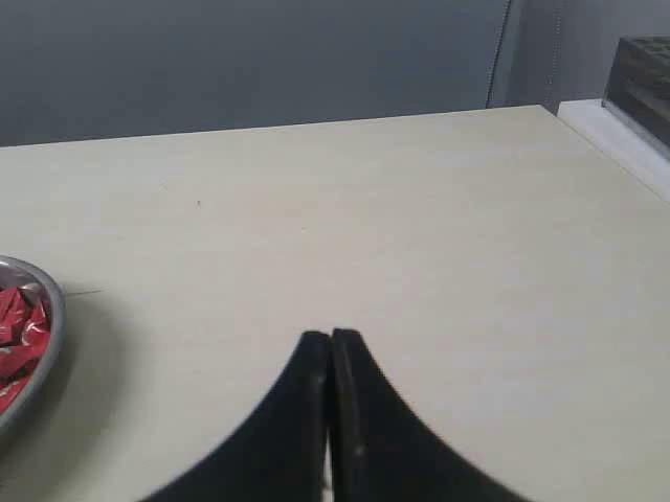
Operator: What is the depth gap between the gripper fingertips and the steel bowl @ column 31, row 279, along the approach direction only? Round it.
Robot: 23 centimeters.
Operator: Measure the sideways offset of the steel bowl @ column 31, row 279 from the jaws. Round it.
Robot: Left: 21 centimeters.
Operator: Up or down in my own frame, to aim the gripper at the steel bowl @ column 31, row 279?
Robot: Down.
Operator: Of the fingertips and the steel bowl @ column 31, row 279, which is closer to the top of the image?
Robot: The steel bowl @ column 31, row 279.
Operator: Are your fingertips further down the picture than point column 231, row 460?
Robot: No.
